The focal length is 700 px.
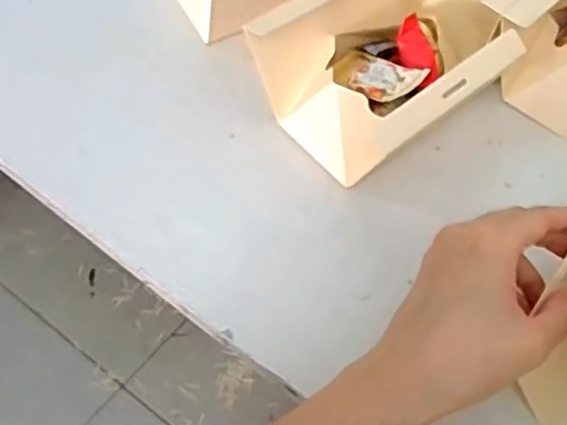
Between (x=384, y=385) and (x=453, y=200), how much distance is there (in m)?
0.182

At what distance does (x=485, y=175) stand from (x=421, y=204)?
52mm

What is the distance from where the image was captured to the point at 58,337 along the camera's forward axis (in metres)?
1.203

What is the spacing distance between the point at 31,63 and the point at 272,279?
9.67 inches

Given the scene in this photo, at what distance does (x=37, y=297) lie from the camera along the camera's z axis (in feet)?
4.028

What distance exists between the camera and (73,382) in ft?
3.797

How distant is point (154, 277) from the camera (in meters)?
0.444

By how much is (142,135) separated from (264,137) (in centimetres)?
8.4

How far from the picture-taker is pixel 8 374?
1196 mm

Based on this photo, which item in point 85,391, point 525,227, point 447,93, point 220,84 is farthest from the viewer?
point 85,391

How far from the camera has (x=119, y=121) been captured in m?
0.507

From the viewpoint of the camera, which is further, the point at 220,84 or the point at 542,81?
the point at 220,84

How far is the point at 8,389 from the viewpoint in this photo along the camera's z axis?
1184 millimetres

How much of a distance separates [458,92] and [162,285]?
0.214 meters

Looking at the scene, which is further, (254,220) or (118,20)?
(118,20)

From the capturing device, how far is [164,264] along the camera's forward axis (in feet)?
1.468

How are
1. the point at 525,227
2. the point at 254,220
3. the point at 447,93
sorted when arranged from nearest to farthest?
the point at 525,227, the point at 447,93, the point at 254,220

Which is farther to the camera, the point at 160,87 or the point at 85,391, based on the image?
the point at 85,391

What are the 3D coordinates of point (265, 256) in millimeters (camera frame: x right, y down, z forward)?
(-9, 27, 445)

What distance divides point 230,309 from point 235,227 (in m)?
0.055

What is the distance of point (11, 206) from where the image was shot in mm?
1293

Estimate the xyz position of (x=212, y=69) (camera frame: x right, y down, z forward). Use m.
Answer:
(-0.049, -0.104, 0.519)

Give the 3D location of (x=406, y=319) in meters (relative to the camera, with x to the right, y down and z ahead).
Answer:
(0.060, 0.051, 0.329)
